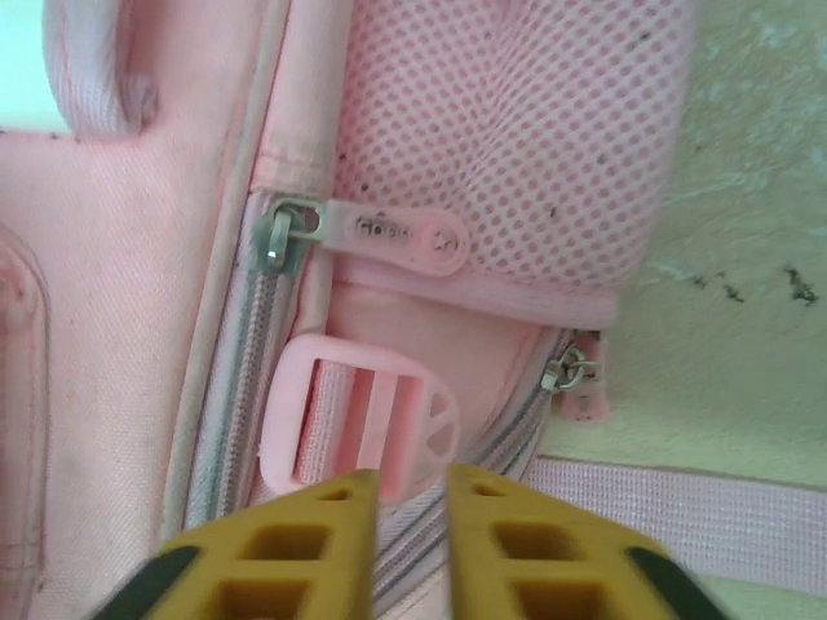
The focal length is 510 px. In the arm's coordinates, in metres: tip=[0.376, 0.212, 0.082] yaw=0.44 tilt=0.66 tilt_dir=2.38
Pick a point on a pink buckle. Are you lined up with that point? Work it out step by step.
Pink buckle: at (354, 426)
Going straight down, the gripper lands at: (426, 481)
Gap right in the image ≈ -0.014 m
Gap up in the image ≈ 0.011 m
Image right, in the arm's axes = (cos(yaw), sin(yaw)) = (cos(0.44), sin(0.44)) = (0.905, 0.426)
Image up, in the arm's axes = (-sin(yaw), cos(yaw)) = (-0.426, 0.905)
Move = gap right × image right + gap up × image up = -0.014 × (0.905, 0.426) + 0.011 × (-0.426, 0.905) = (-0.017, 0.004) m
Goal = tip + move = (0.376, 0.212) + (-0.017, 0.004) = (0.359, 0.216) m
Length of the move = √((-0.017)² + 0.004²) = 0.017 m
Lined up (within 0.02 m)? 0.017 < 0.02, so yes
